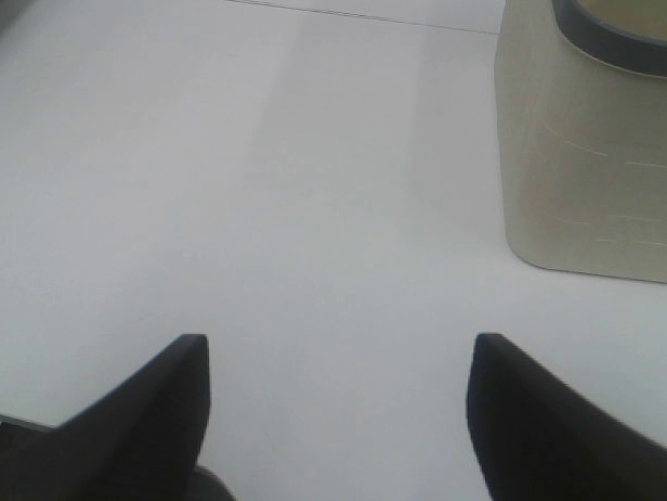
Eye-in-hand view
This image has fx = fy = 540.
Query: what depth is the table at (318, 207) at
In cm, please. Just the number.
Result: 47.0
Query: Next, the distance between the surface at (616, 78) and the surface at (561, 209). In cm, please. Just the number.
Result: 10.9
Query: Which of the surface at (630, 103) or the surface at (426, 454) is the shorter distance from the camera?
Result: surface at (630, 103)
